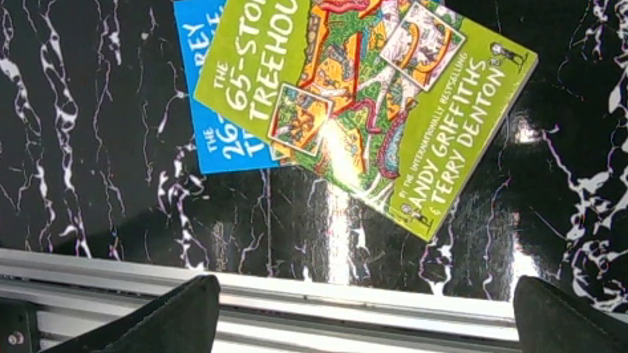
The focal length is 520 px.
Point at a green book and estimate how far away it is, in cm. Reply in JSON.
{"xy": [367, 81], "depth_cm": 32.7}
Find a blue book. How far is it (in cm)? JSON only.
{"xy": [227, 147], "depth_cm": 39.3}
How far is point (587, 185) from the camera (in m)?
0.34
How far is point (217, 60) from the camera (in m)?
0.36
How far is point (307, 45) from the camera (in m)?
0.33
